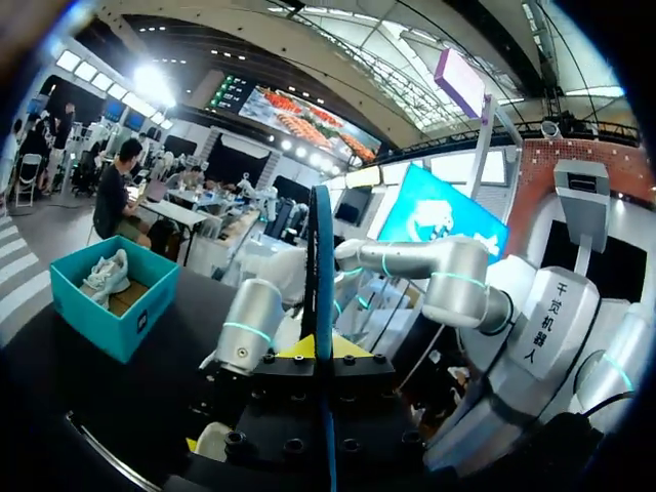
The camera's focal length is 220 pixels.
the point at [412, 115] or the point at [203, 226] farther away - the point at [412, 115]
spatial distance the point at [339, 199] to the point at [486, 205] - 4.49 meters
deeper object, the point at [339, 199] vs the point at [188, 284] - the point at [339, 199]
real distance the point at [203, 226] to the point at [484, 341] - 2.62 meters
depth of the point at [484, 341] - 0.46 meters
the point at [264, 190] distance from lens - 3.34 meters
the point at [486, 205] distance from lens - 2.18 meters
